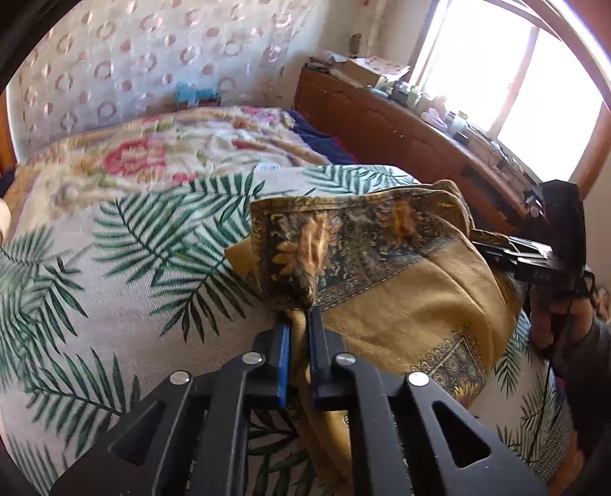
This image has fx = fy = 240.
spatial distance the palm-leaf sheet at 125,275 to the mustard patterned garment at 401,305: 17.2 cm.
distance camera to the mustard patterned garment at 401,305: 13.1 cm.
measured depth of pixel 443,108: 101.2 cm.
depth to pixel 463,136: 101.8 cm.
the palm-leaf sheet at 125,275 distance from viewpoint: 11.9 cm.
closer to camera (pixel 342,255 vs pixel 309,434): Pixel 309,434.
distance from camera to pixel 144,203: 15.8 cm.
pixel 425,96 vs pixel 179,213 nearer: Pixel 179,213.
